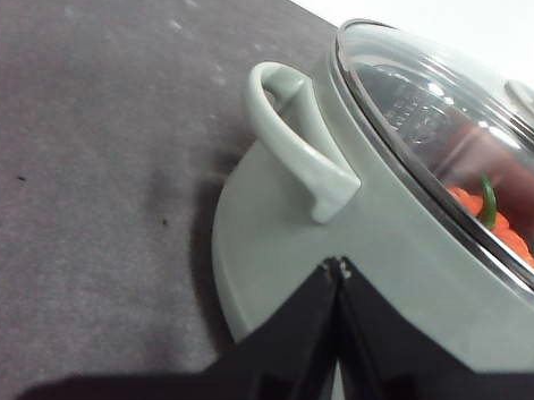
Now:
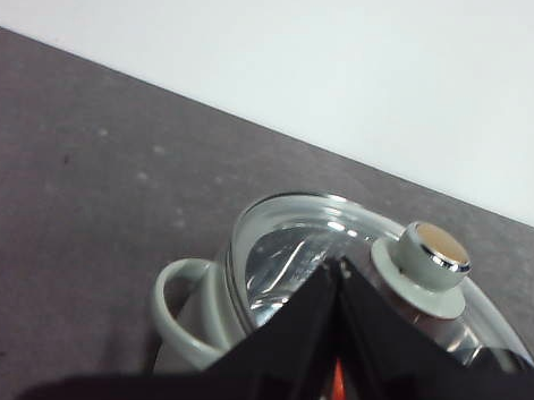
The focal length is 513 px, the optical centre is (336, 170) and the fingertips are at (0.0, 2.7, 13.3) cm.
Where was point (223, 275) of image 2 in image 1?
[331, 86]
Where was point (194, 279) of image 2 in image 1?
[286, 93]
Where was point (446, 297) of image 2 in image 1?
out of view
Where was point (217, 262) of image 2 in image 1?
[314, 79]
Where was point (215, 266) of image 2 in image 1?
[312, 84]
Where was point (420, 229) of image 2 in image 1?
out of view
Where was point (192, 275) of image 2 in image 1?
[284, 88]
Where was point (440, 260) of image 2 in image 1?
out of view
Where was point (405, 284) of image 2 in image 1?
out of view
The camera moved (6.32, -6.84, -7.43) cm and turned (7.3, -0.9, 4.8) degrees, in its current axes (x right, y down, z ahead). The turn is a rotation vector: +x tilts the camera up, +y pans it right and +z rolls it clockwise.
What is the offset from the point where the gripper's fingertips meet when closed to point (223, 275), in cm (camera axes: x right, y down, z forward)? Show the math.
Same point in image 1: (331, 86)
Lens distortion: small
With the camera's turn undone = (331, 86) rotated by (-7.3, 0.9, -4.8) degrees = (335, 152)
Shift in y = 152 - 275 = -123 px
Pixels from centre = 152 - 170 = -18 px
Depth = (focal length * move down - pixels from centre * move ahead) / shift = (513 * (-6.84) - (-18) * (-7.43)) / (-123) = (-3508.92 - 133.74) / (-123) = -3642.66 / (-123) = 29.6 cm
Right of the camera = (x - centre x) * depth / focal length = (223 - 336) * 29.6 / 513 = -6.5 cm
Down from the camera = (y - centre y) * depth / focal length = (275 - 170) * 29.6 / 513 = 6.1 cm
Offset = (right, down, depth) - fingertips = (-6.5, 6.1, 29.6) - (0.0, 2.7, 13.3) = (-6.5, 3.4, 16.3) cm
Is that point where the fingertips would close? no
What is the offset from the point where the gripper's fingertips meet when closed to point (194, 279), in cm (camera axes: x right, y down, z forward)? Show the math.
Same point in image 1: (286, 93)
Lens distortion: small
With the camera's turn undone = (286, 93) rotated by (-7.3, 0.9, -4.8) degrees = (291, 163)
Shift in y = 163 - 279 = -116 px
Pixels from centre = 163 - 170 = -7 px
Depth = (focal length * move down - pixels from centre * move ahead) / shift = (513 * (-6.84) - (-7) * (-7.43)) / (-116) = (-3508.92 - 52.01) / (-116) = -3560.93 / (-116) = 30.7 cm
Right of the camera = (x - centre x) * depth / focal length = (194 - 336) * 30.7 / 513 = -8.5 cm
Down from the camera = (y - centre y) * depth / focal length = (279 - 170) * 30.7 / 513 = 6.5 cm
Offset = (right, down, depth) - fingertips = (-8.5, 6.5, 30.7) - (0.0, 2.7, 13.3) = (-8.5, 3.8, 17.4) cm
Is that point where the fingertips would close? no
